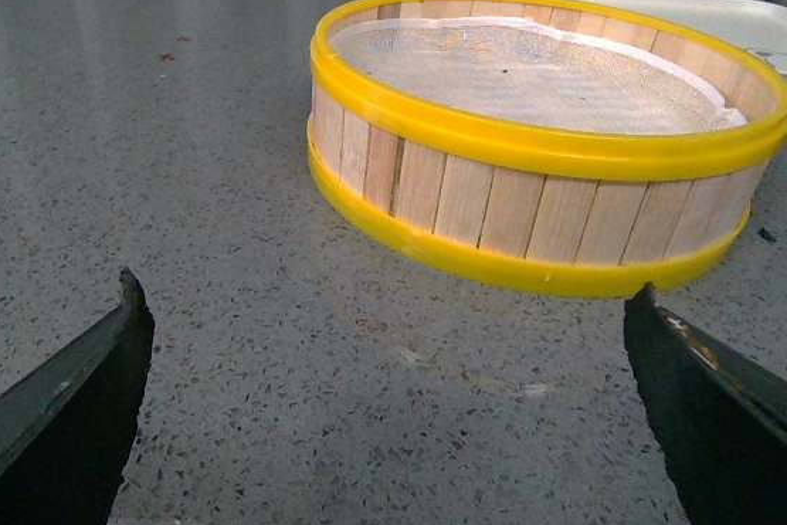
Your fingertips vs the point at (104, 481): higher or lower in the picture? The fingertips are higher in the picture.
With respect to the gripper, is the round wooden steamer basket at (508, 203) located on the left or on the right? Confirmed: right.
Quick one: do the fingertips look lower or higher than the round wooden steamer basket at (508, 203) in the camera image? The fingertips are lower in the camera image.
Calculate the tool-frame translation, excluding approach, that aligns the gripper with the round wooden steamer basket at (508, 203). Move 5.5 centimetres to the right and 3.5 centimetres down.
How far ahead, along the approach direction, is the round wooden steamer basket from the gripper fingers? Looks like 9.8 centimetres.
